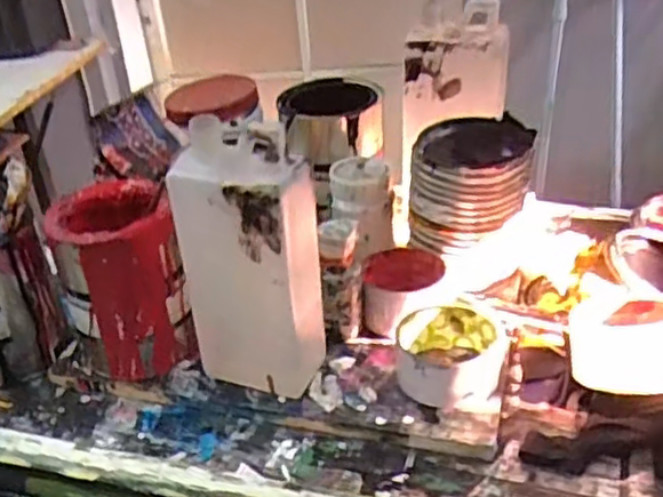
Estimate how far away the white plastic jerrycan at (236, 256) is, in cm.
59.6
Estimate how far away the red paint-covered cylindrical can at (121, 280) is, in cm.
66.7
